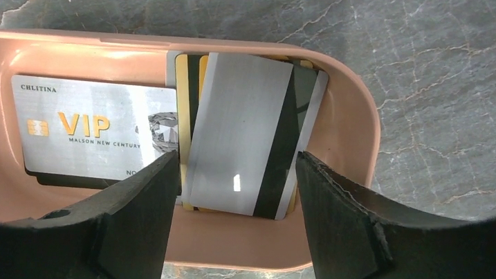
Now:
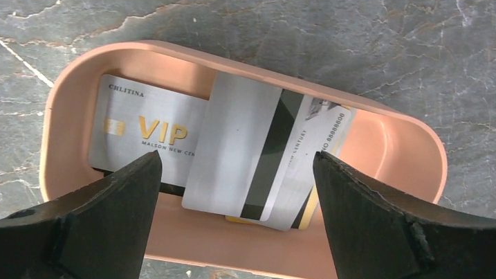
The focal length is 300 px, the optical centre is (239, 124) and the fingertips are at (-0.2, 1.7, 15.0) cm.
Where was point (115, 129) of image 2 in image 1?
[40, 130]
